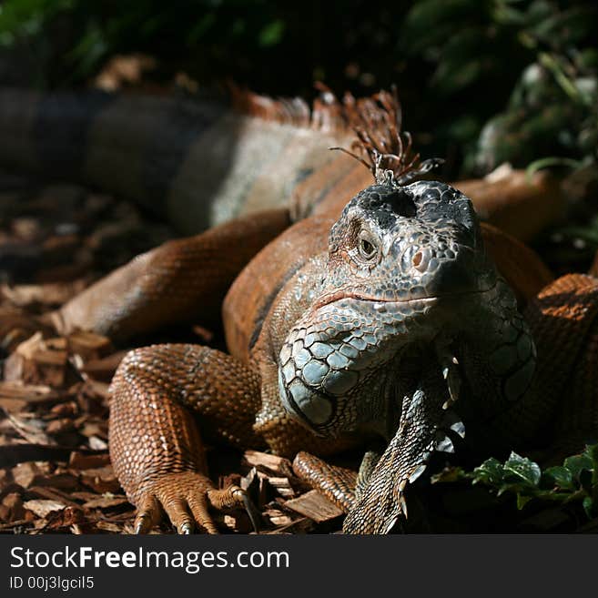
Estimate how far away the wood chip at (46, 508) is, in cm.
360.9
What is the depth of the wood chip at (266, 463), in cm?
372.5
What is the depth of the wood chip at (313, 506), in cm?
336.3
